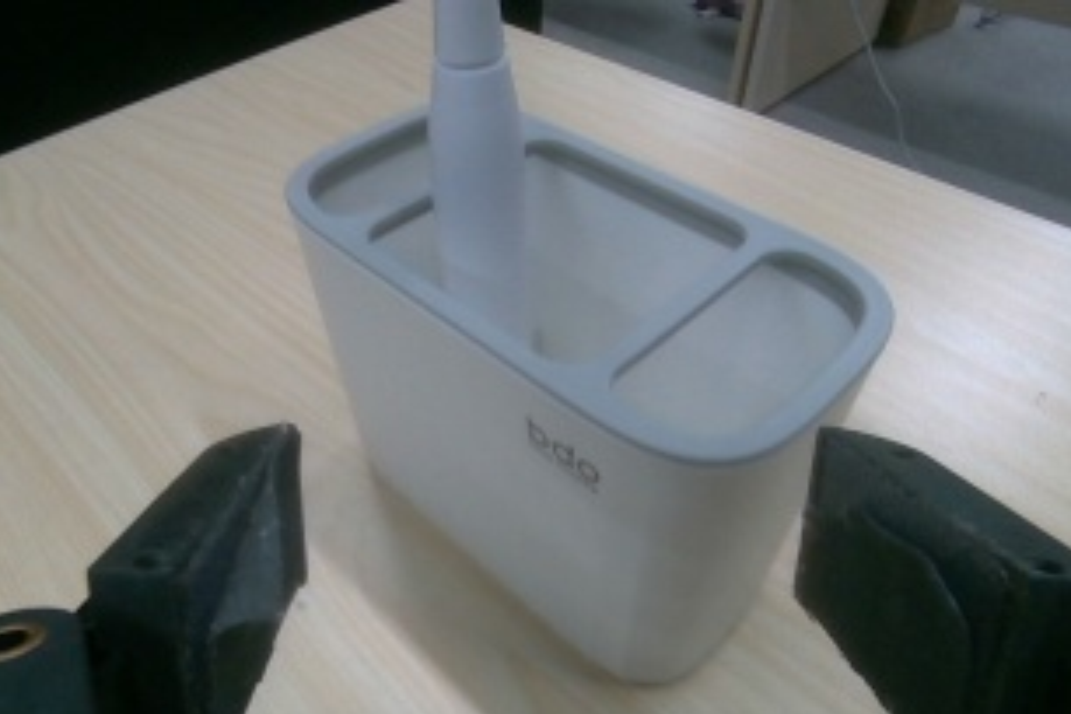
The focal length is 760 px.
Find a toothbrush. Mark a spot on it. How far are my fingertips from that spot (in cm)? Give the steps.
Where the fingertips would meet: pixel (541, 477), depth ~ 11.2 cm
Toothbrush: pixel (474, 134), depth ~ 17.0 cm
Ahead = object depth - fingertip depth = 17.0 - 11.2 = 5.8 cm
Right of the fingertips ~ -1.0 cm
Down from the fingertips ~ -7.3 cm
Distance = sqrt(ahead**2 + right**2 + down**2) = sqrt(5.8**2 + (-1.0)**2 + (-7.3)**2) = 9.4 cm
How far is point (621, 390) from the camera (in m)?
0.161
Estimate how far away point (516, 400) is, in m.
0.162
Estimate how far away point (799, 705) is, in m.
0.221
